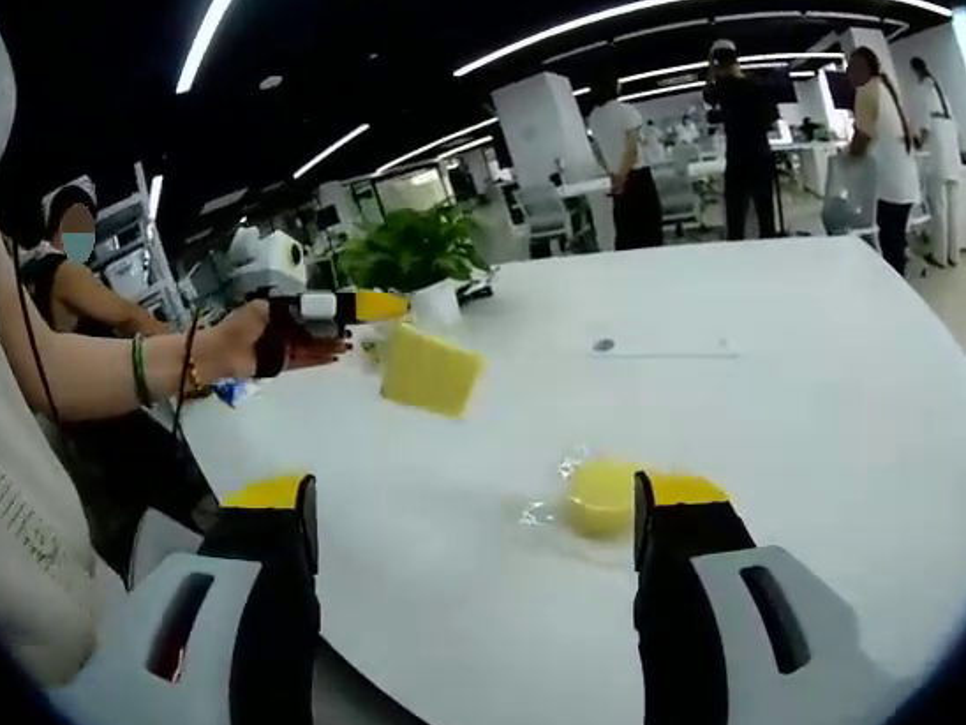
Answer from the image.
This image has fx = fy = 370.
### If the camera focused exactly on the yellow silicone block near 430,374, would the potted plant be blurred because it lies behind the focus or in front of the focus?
Behind the focus.

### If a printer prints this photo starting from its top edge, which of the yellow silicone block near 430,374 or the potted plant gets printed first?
The potted plant.

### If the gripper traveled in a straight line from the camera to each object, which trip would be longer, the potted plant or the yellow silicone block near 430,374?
The potted plant.

